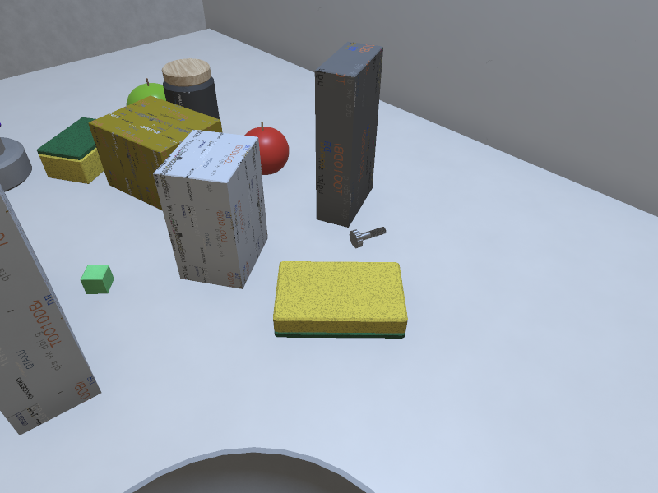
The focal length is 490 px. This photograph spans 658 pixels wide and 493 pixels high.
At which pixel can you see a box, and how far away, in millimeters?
(214,206), 411 millimeters

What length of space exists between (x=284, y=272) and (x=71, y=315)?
7.66 inches

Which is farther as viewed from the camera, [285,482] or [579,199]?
[579,199]

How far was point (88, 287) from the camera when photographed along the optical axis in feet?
1.503

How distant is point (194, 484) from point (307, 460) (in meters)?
0.065

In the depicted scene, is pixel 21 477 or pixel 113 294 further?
pixel 113 294

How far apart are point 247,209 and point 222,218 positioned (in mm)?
37

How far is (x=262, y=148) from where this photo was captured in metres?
0.584

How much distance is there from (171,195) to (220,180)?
5.0 centimetres

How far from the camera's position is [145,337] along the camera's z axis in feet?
1.397

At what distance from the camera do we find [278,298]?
1.404ft

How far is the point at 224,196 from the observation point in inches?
15.80

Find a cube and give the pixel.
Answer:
[97, 279]

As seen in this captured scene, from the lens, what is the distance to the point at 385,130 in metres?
0.718

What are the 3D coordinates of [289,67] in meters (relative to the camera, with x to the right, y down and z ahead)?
(-0.073, -0.325, 0.899)

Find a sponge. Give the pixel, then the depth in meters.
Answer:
(340, 300), 0.427 meters

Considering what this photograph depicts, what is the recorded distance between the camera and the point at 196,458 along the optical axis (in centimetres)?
26.7

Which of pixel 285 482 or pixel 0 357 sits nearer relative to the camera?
pixel 285 482

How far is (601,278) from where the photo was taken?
1.595 ft

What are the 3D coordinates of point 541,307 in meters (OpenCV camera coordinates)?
(0.196, 0.056, 0.456)
